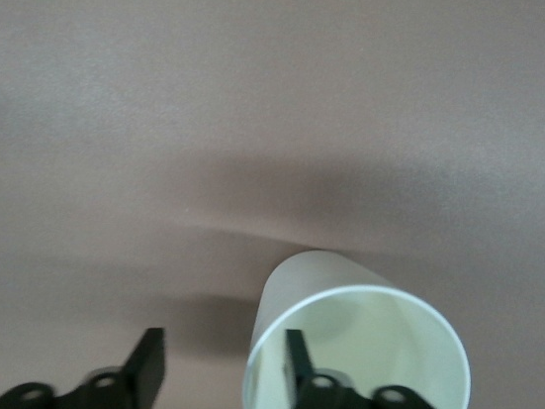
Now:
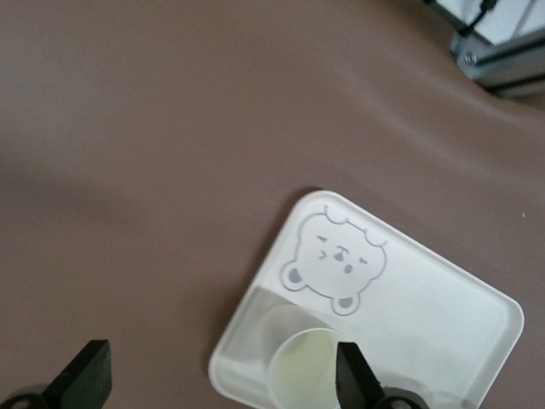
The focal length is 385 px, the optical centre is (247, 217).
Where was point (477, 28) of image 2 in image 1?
out of view
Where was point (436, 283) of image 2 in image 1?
out of view
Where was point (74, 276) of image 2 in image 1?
out of view
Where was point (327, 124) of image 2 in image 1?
out of view
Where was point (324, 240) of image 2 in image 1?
out of view
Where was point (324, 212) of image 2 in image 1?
out of view
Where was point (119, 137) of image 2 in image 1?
out of view
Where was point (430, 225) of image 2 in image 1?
out of view
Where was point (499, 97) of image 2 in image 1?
out of view
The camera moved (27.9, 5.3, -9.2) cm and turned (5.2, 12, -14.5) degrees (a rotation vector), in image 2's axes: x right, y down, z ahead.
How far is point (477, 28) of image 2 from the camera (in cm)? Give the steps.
In image 1: out of view, so can't triangulate
Estimated depth ≈ 36.7 cm
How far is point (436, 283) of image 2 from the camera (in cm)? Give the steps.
In image 1: out of view, so can't triangulate
Estimated depth ≈ 40.4 cm
